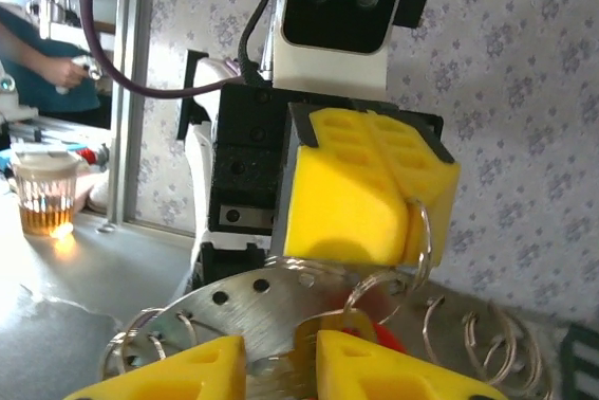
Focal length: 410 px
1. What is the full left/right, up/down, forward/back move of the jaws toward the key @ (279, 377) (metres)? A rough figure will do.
left: 0.00; down: 0.01; forward: 0.00
